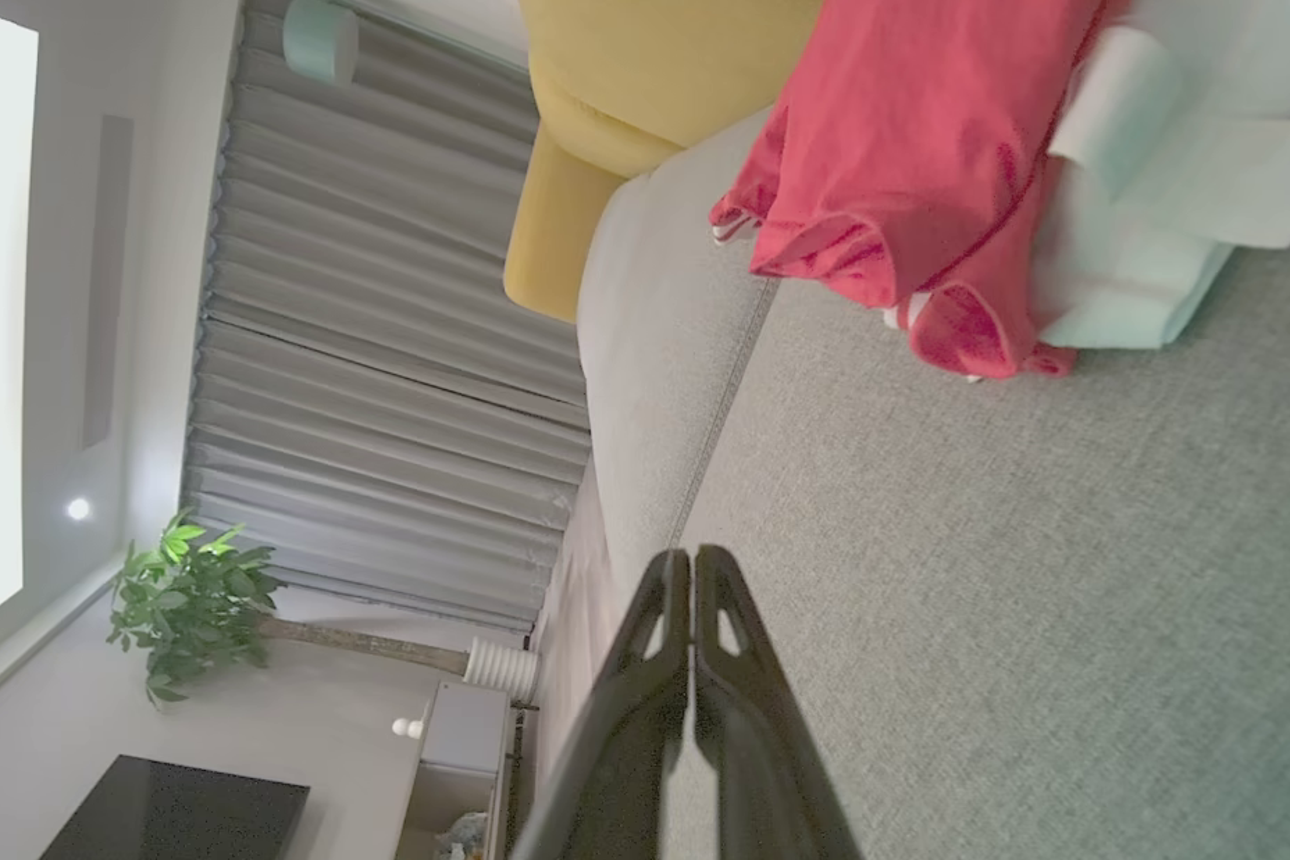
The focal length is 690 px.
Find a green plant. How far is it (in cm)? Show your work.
Location: (192, 588)
Edges: (178, 701), (205, 531)
Size in pixels = √((205 − 178)² + (701 − 531)²) = 172 px
Actual size ≈ 77.1 cm
Depth = focal length × actual size ÷ size in pixels = 690 × 77.1 ÷ 172 = 309.3 cm
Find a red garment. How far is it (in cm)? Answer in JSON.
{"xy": [909, 229], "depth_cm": 14.3}
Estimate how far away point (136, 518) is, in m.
3.538
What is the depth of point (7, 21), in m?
2.039
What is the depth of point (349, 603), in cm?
396.0
